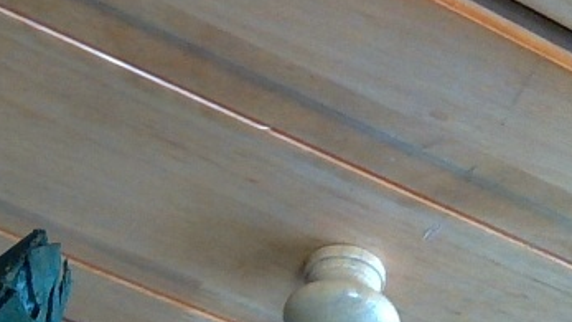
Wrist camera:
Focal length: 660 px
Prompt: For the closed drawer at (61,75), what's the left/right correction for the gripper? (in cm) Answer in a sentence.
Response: The side-to-side move that centers the gripper on the closed drawer at (61,75) is 4.7cm to the left.

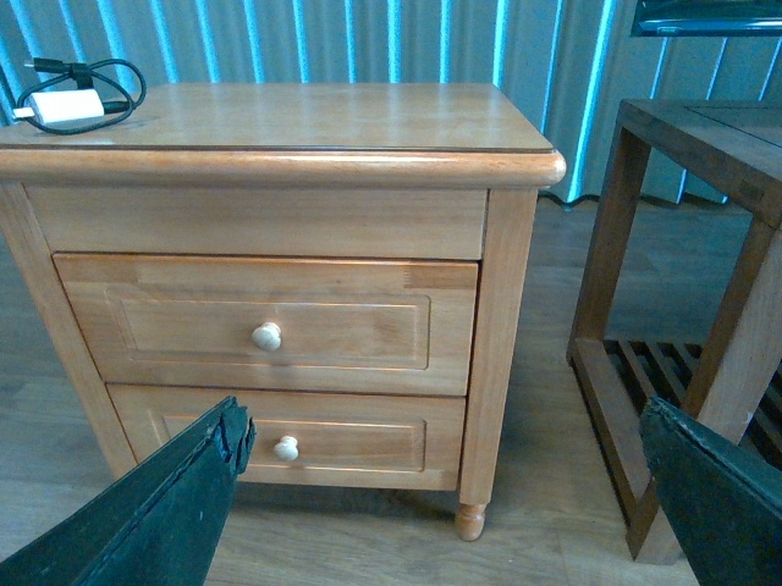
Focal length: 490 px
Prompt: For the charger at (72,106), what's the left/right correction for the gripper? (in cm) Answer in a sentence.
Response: The side-to-side move that centers the gripper on the charger at (72,106) is 26.7cm to the left.

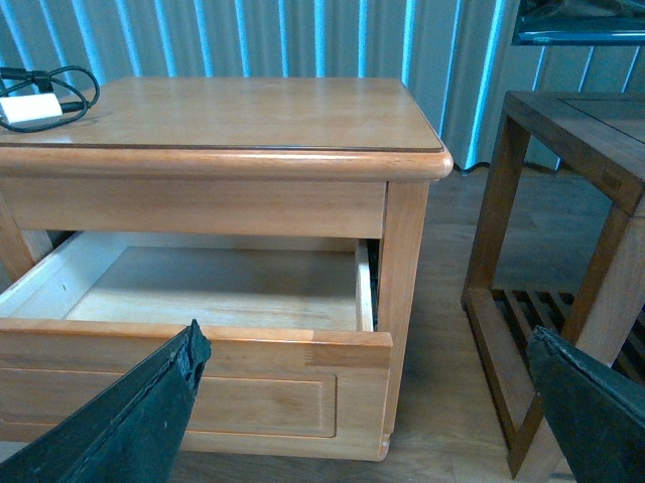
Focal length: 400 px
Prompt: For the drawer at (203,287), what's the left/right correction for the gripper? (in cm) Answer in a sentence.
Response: The side-to-side move that centers the gripper on the drawer at (203,287) is 16.0cm to the left.

